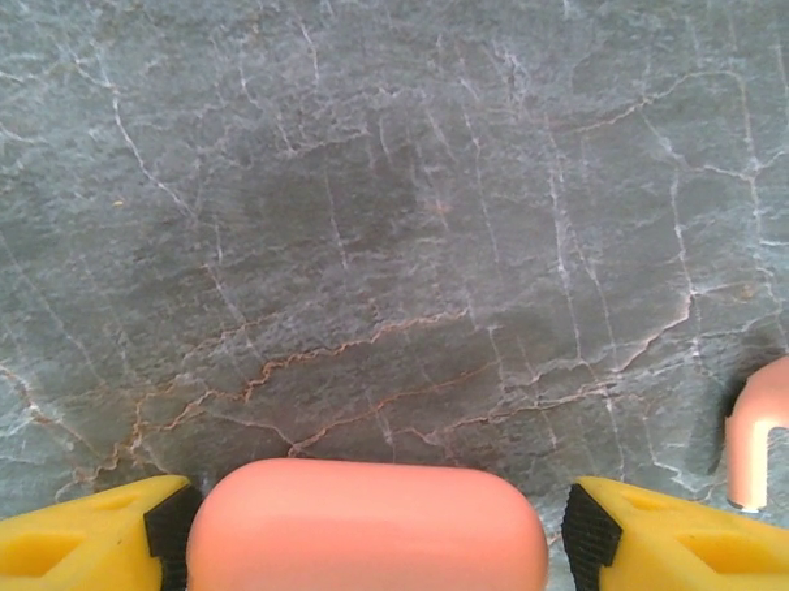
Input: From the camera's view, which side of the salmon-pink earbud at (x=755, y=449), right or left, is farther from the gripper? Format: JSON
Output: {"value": "right"}
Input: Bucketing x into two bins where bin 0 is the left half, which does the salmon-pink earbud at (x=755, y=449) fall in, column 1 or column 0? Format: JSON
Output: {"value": "column 1"}
